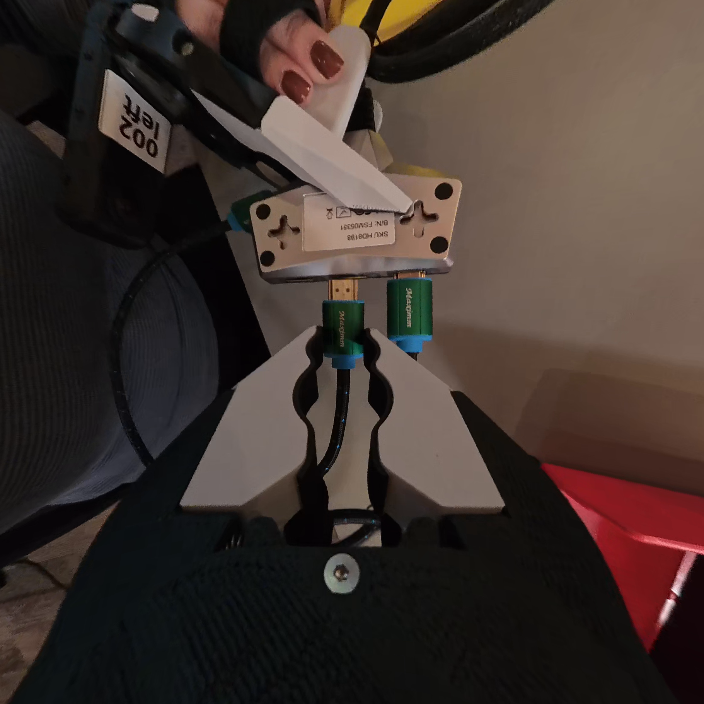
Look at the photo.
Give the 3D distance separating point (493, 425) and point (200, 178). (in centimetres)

49.0 cm

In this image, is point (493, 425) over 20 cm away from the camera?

Nope

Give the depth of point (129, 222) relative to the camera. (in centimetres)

17.5 cm

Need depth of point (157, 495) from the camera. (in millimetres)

64 mm

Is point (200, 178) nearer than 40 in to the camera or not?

Yep

